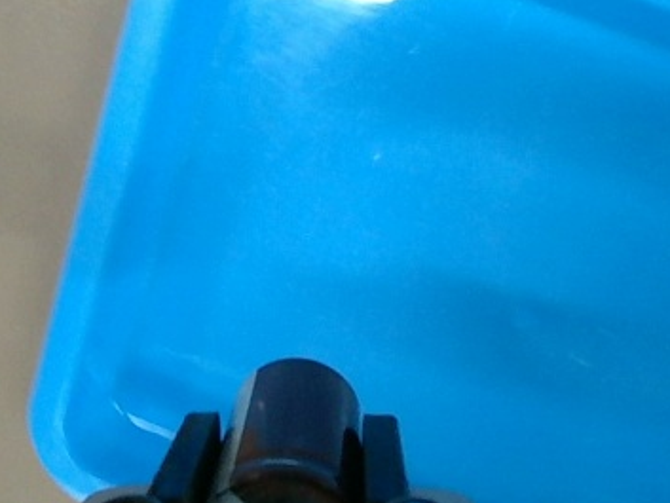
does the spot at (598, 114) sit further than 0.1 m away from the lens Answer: Yes.
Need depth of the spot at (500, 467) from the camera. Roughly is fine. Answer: ~0.30 m.
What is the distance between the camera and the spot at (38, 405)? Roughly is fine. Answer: ~0.29 m.
